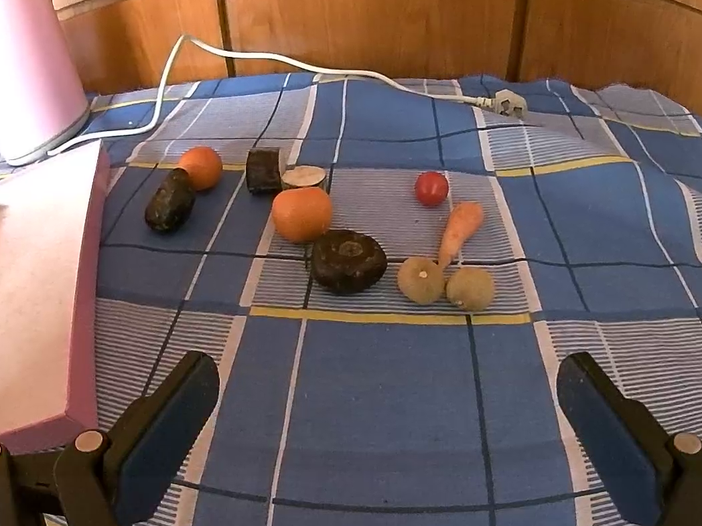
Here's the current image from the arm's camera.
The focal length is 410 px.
Suppose the dark round fruit located at (347, 260) is pushed on its right side, camera view. Does it slide toward the dark avocado? Answer in JSON. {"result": "yes"}
If you edit the photo so the dark avocado and the cherry tomato located at (430, 188) trade places, would the cherry tomato located at (430, 188) then be on the right or left of the dark avocado? Answer in JSON. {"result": "left"}
